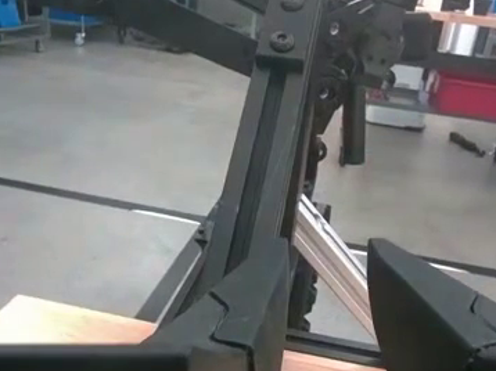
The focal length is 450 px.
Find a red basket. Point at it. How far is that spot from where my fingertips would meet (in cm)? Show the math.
Where the fingertips would meet: pixel (329, 252), depth ≈ 10.9 cm
Red basket: pixel (473, 97), depth ≈ 275.0 cm
Ahead = object depth - fingertip depth = 275.0 - 10.9 = 264.1 cm
Right of the fingertips ≈ 114.1 cm
Down from the fingertips ≈ -50.1 cm
Distance = √(ahead² + right² + down²) = √(264.1² + 114.1² + (-50.1)²) = 292.0 cm
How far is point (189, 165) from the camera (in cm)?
270.5
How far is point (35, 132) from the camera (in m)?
2.923
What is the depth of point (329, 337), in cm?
30.3
